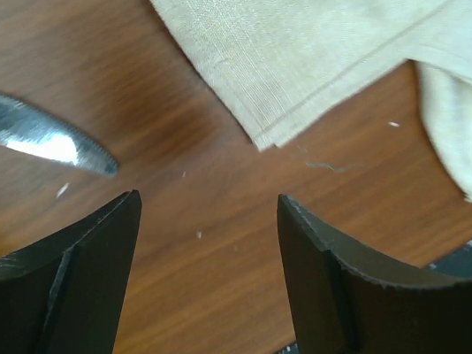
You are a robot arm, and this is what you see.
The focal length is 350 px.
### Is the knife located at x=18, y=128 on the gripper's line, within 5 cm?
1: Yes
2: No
2

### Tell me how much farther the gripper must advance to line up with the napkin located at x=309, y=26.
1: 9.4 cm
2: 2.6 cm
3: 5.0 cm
1

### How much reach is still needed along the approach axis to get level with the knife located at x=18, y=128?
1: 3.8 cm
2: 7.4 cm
1

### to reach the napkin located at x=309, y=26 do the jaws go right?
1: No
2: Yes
2

